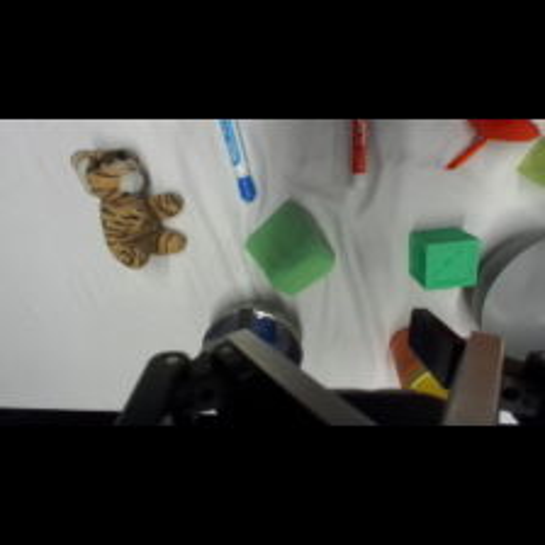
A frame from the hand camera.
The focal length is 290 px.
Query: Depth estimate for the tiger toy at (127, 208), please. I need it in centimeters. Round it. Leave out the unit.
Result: 31
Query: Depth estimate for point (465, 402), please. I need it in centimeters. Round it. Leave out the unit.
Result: 7
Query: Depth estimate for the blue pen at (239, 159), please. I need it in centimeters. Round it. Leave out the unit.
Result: 34
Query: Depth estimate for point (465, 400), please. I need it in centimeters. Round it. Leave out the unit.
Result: 8
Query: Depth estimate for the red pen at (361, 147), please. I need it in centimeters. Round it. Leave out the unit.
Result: 32
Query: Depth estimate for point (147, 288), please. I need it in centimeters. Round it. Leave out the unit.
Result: 41
